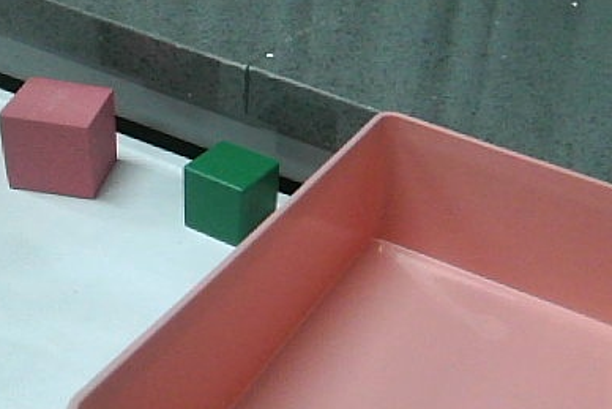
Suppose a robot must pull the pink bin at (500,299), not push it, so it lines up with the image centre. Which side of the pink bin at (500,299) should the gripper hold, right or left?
Left

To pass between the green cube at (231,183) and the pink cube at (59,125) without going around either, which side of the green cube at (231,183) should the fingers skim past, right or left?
Left

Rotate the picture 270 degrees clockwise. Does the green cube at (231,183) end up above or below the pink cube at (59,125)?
Above

